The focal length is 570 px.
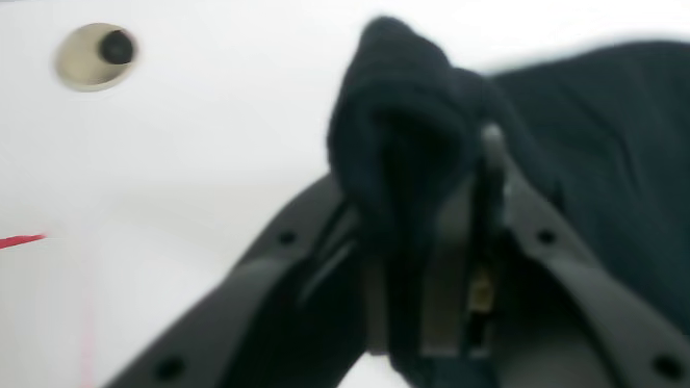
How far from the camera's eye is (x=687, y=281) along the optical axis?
1.032 ft

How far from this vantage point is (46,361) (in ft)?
1.210

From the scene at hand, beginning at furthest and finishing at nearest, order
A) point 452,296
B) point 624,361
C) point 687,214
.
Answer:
1. point 687,214
2. point 452,296
3. point 624,361

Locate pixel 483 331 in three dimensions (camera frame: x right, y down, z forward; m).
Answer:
(0.026, 0.026, 0.104)

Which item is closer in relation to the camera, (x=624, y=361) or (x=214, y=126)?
(x=624, y=361)

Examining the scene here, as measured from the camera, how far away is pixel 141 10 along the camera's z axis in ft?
1.609

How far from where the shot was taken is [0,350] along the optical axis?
375mm

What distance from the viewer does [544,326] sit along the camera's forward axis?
0.267 ft

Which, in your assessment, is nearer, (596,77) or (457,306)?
(457,306)

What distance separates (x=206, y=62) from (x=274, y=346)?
410 mm

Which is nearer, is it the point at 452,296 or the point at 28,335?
the point at 452,296

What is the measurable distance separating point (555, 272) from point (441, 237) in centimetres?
2.1

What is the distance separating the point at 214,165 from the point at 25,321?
0.148 meters

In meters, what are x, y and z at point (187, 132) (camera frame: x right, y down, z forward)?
(-0.111, -0.045, 0.430)

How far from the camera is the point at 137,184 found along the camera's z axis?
0.416 meters

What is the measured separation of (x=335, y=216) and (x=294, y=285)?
18 mm

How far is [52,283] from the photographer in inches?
15.36

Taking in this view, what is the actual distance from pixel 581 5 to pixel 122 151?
37.4 cm

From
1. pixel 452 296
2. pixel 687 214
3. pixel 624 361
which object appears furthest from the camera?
pixel 687 214

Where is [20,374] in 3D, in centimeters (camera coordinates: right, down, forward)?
(-19.0, 10.7, 36.7)

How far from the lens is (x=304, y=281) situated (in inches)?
3.37

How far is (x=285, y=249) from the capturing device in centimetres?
9.2
